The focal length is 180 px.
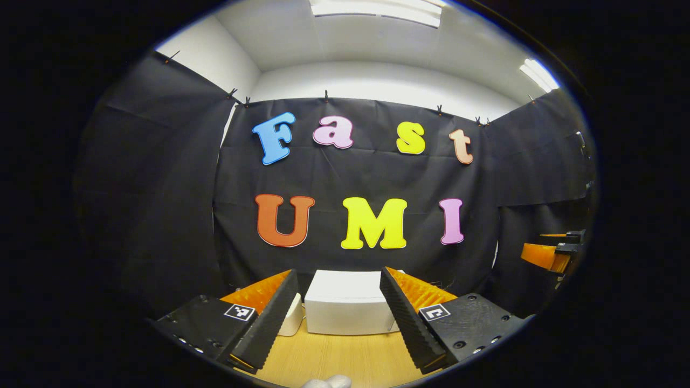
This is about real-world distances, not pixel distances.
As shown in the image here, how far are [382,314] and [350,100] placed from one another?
1184mm

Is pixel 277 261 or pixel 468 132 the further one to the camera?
pixel 468 132

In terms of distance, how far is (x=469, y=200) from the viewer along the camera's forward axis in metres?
0.832

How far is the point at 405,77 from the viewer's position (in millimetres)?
981

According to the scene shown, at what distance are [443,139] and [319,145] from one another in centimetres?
75.6

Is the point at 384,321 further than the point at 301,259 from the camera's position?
No

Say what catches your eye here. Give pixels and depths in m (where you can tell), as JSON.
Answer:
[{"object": "white microwave", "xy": [347, 307], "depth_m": 0.416}, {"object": "wooden table", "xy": [345, 358]}]

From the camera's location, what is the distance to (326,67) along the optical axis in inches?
42.89

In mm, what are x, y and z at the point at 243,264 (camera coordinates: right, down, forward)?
(-517, 399, 712)

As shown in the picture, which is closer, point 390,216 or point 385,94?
point 390,216

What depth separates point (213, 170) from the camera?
2.218 feet

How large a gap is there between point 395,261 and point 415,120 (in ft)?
3.048

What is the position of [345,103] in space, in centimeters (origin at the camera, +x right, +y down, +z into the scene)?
(0.8, -62.6, 88.8)

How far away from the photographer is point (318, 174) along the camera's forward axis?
0.844 metres

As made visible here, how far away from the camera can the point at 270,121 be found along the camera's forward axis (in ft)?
2.698

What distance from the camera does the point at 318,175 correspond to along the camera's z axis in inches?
33.23

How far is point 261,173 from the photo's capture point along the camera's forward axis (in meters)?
0.803

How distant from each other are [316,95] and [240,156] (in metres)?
0.629
